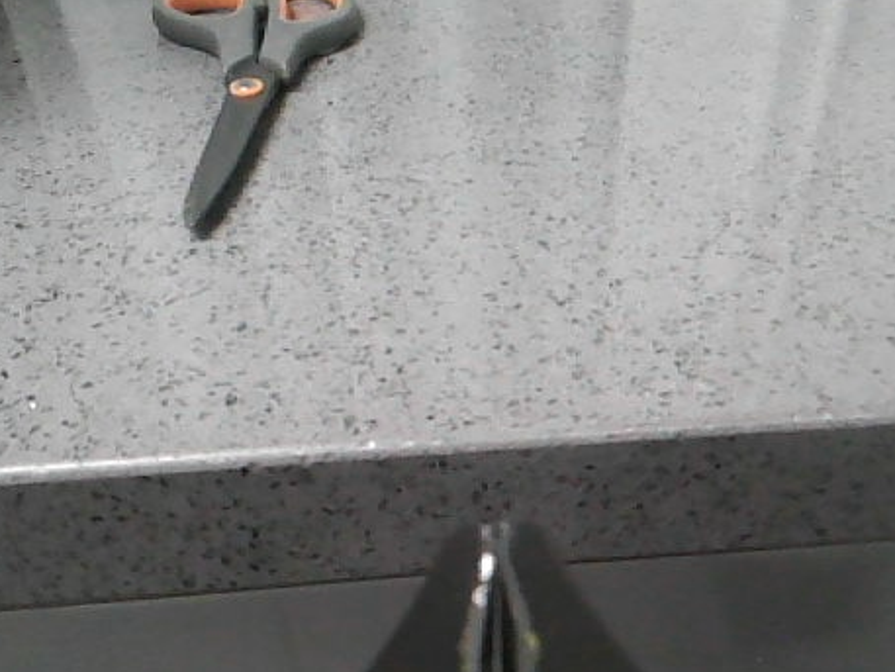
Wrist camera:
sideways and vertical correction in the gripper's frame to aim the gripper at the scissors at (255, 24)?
It's 8.7 cm left and 5.2 cm up.
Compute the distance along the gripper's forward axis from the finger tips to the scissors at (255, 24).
28.6 cm forward.
